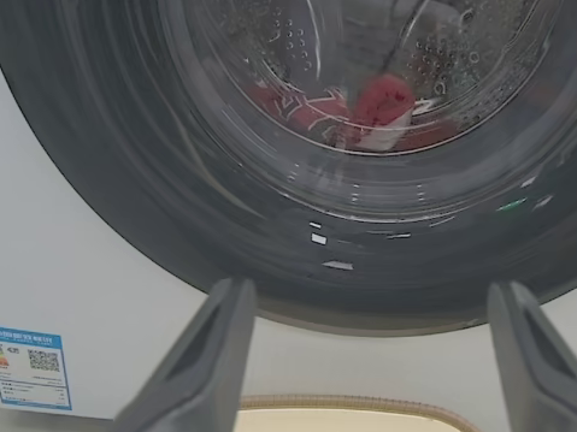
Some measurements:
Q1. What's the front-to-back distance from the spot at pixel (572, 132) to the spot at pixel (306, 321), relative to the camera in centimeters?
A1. 6.3

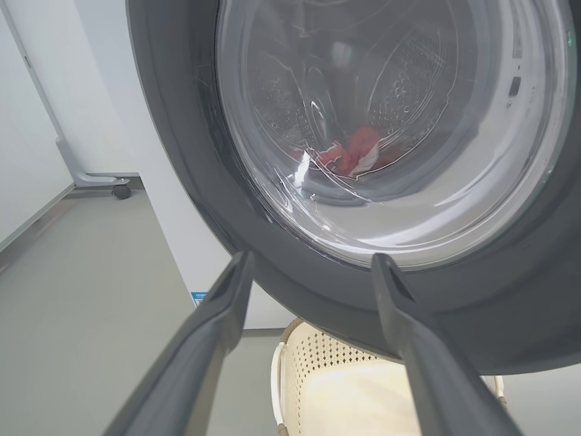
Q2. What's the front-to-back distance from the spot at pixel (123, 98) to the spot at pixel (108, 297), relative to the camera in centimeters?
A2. 37.6

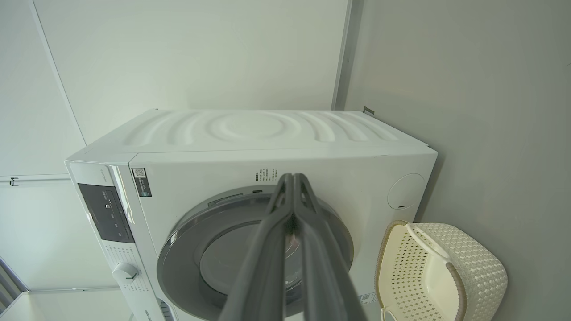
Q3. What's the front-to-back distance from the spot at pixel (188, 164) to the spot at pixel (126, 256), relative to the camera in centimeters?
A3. 9.9

